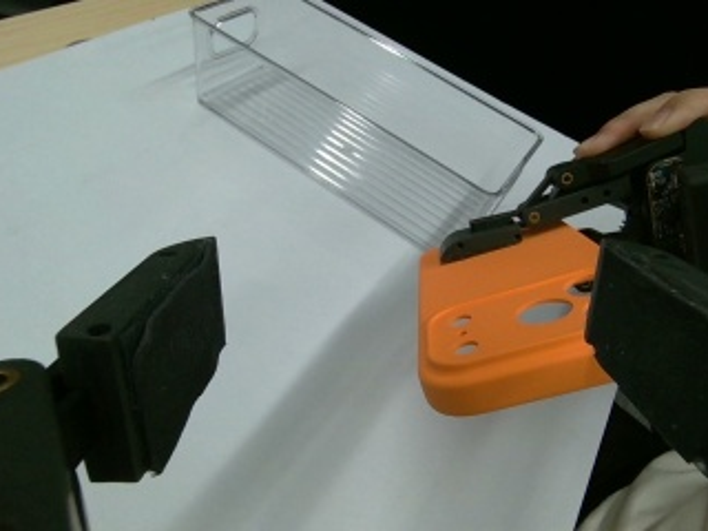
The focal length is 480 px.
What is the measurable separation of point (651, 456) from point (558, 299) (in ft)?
0.946

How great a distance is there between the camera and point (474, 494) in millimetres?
251

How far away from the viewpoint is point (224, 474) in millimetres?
234

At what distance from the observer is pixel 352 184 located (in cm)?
35.9

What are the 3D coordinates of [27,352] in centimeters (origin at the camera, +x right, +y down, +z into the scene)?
(-16.6, 4.4, 25.1)

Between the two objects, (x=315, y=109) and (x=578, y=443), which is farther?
(x=315, y=109)

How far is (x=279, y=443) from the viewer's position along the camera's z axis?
24.8 centimetres

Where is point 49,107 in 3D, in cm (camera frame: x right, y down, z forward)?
(-22.5, -11.7, 36.4)

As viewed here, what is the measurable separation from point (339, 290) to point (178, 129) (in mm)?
186

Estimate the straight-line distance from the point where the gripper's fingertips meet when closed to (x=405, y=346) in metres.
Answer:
0.192

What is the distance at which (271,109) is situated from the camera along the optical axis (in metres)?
0.358

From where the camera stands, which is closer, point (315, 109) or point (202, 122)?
point (315, 109)

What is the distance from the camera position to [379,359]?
289mm

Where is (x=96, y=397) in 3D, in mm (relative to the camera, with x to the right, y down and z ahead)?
(-37, 19, 71)

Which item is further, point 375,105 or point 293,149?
point 375,105

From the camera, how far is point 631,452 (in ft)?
1.144

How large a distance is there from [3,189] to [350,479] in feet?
0.909

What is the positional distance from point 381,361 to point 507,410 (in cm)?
8.2

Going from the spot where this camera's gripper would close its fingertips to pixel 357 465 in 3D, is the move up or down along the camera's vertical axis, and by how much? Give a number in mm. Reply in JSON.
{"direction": "down", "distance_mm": 96}

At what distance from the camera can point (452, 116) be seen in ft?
1.466

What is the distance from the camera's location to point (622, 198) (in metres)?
0.212

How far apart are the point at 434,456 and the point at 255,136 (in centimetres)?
27.1

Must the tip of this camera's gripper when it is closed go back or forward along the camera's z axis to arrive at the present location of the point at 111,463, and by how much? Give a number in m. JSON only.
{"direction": "back", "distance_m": 0.039}

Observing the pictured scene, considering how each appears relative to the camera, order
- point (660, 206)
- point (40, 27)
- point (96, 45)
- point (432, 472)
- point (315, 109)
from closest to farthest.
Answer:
point (660, 206) → point (432, 472) → point (315, 109) → point (96, 45) → point (40, 27)

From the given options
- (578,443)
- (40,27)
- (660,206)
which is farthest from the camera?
(40,27)

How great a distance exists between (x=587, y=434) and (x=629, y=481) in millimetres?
96

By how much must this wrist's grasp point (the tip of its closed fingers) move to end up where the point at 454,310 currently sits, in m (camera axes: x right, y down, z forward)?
(0.021, 0.009, 0.058)
